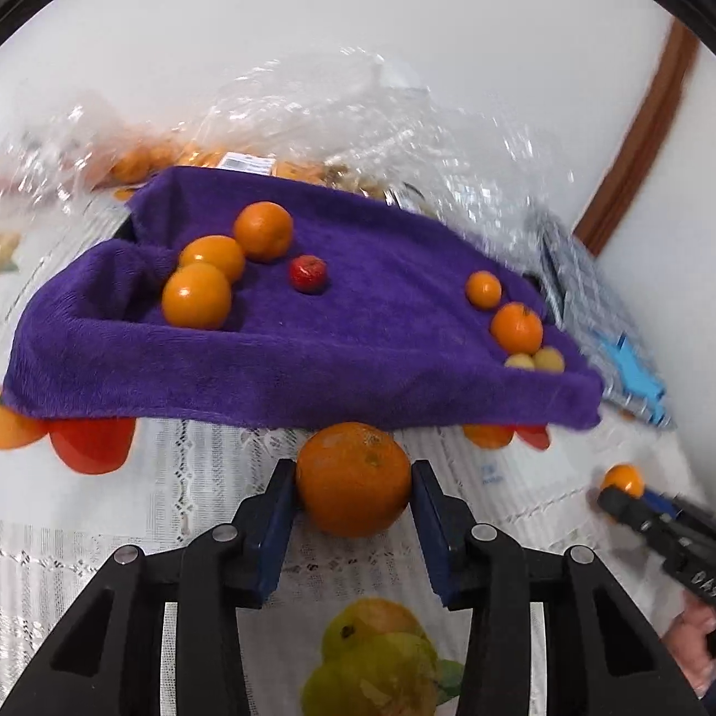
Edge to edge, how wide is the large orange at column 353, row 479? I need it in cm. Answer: Approximately 3.9 cm.
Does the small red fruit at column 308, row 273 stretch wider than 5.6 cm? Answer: Nope.
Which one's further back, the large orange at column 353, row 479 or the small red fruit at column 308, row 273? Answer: The small red fruit.
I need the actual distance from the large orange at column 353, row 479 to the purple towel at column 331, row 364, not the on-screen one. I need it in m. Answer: Approximately 0.047 m.
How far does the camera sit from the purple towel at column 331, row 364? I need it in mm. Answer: Approximately 131 mm.
